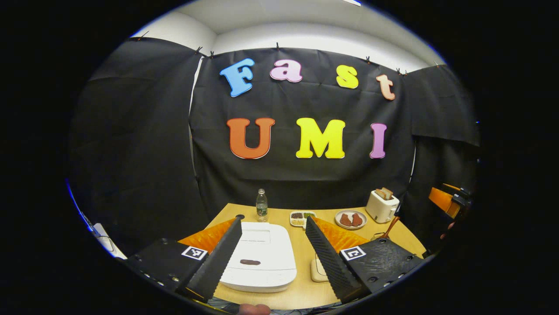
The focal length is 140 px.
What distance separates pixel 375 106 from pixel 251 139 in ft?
2.981

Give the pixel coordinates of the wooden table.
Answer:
(301, 288)

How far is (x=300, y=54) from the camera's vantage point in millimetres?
749

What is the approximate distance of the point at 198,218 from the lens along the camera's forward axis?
33.44 inches

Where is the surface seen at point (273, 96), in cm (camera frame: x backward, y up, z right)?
(-82.9, 46.3, -3.5)

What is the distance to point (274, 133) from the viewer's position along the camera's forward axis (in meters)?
0.868

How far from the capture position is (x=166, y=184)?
0.629 metres

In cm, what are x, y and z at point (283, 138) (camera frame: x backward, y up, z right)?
(-87.0, 15.0, 3.0)

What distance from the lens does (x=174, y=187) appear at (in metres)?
0.687

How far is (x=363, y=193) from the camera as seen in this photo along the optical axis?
838 mm

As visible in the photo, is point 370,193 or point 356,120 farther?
point 356,120

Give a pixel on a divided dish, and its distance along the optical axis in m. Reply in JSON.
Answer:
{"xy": [301, 217], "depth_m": 0.676}

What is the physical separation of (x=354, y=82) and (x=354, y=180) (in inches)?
31.66

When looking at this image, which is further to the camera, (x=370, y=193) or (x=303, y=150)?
(x=303, y=150)

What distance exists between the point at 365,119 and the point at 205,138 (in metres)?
1.105

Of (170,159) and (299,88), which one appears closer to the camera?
(170,159)

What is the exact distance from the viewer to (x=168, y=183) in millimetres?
651

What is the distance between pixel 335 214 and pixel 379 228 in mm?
291

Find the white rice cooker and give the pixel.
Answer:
(257, 258)

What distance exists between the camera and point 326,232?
10.4 cm
